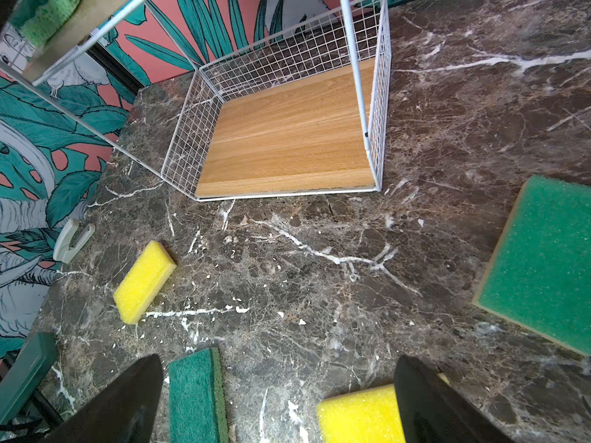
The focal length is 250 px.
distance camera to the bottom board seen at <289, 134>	0.377 m
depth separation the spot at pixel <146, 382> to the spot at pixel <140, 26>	0.488 m
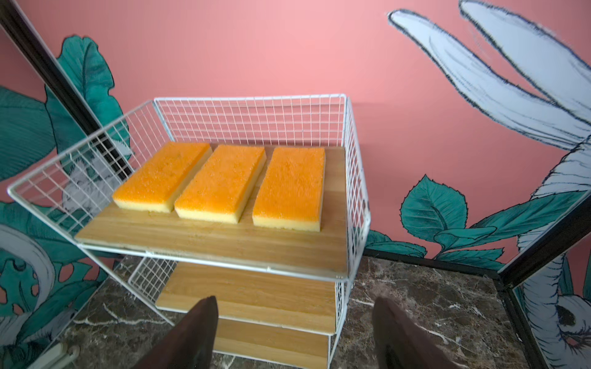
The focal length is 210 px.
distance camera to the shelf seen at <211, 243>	0.207 m
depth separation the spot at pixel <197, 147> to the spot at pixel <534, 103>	0.045 m
